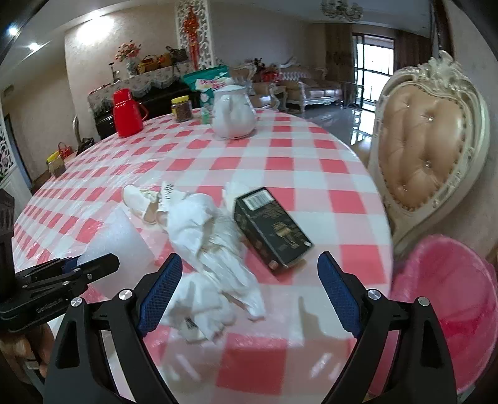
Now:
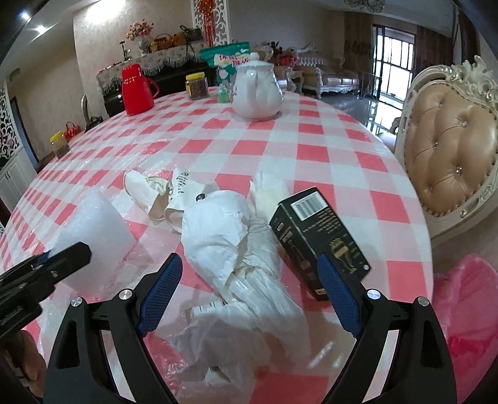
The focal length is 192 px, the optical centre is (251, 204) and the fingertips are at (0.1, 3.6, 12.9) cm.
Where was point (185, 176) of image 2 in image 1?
[171, 187]
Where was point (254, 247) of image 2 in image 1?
[218, 231]
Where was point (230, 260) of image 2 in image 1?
[198, 238]
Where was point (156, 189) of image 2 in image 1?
[148, 198]
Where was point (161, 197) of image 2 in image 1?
[152, 204]
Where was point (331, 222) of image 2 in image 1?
[275, 210]
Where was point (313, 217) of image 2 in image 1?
[261, 208]
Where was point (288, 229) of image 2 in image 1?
[244, 218]
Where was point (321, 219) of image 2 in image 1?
[268, 209]
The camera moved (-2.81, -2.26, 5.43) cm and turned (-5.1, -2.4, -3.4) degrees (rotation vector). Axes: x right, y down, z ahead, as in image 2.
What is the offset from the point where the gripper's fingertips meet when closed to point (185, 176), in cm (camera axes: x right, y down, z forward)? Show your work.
In image 1: (171, 187)
Lens distortion: too large to triangulate
Depth by eye ≈ 20.1 cm
Right of the camera ≈ -7.2 cm
Down from the camera ≈ -3.1 cm
Offset = (right, down, depth) - fingertips = (-7.2, -3.1, 20.1) - (0.1, 3.6, 12.9) = (-7.3, -6.7, 7.2) cm
Between the fingers? no
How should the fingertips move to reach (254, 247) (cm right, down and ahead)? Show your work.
In image 1: (218, 231)
Lens distortion: small
With the camera's turn undone = (218, 231) rotated by (5.1, 2.4, 3.4) degrees = (225, 212)
Disparity in y = 212 - 247 = -35 px
Pixels from centre = 212 - 204 = 8 px
Depth = (focal length · move down - pixels from centre · move ahead) / disparity = (192 · (-2.26) - 8 · 5.43) / (-35) = (-433.92 - 43.44) / (-35) = -477.36 / (-35) = 13.6 cm
Right of the camera = (x - centre x) · depth / focal length = (254 - 251) · 13.6 / 192 = 0.2 cm
Down from the camera = (y - centre y) · depth / focal length = (247 - 204) · 13.6 / 192 = 3.0 cm
Offset = (right, down, depth) - fingertips = (0.2, 3.0, 13.6) - (0.1, 3.6, 12.9) = (0.1, -0.6, 0.7) cm
Between the fingers? maybe
